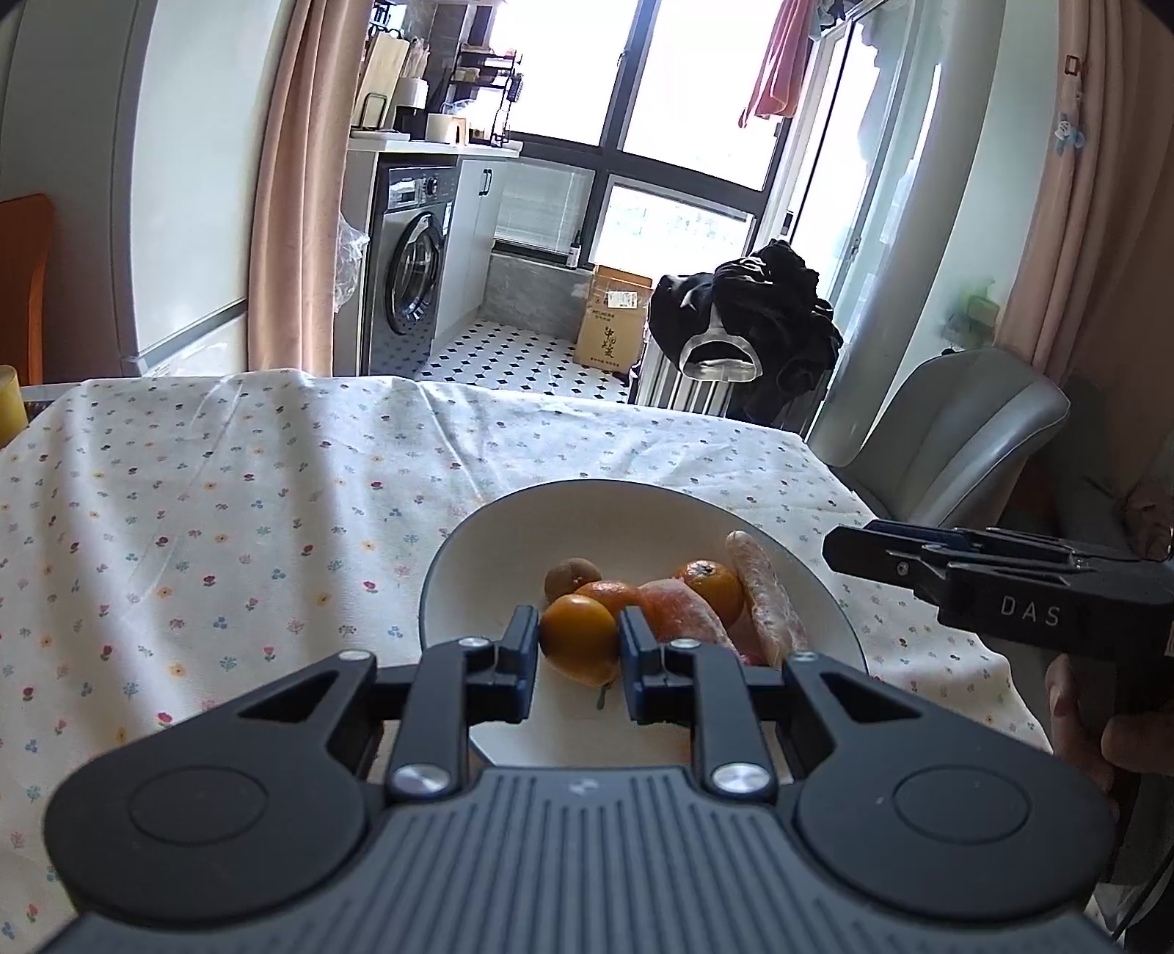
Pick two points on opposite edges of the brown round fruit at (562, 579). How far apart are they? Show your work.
Physical size ~ 2.7 cm
Endpoints: (543, 588), (594, 564)
Size in the image = sqrt((594 - 543)**2 + (588 - 564)**2) = 56 px
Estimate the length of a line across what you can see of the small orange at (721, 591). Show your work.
Physical size ~ 3.6 cm
Endpoints: (690, 561), (741, 611)
Size in the image = sqrt((741 - 690)**2 + (611 - 561)**2) = 71 px
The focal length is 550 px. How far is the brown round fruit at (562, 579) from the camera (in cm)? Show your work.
Distance = focal length * physical size / size in the image = 550 * 2.7 / 56 = 26.5 cm
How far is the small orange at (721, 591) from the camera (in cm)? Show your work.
Distance = focal length * physical size / size in the image = 550 * 3.6 / 71 = 27.9 cm
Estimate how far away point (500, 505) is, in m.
0.270
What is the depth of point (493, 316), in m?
2.757
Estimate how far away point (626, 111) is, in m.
2.190
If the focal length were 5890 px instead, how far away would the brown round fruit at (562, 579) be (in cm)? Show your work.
Distance = focal length * physical size / size in the image = 5890 * 2.7 / 56 = 284.0 cm
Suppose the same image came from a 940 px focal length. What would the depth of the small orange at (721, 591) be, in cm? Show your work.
Distance = focal length * physical size / size in the image = 940 * 3.6 / 71 = 47.7 cm
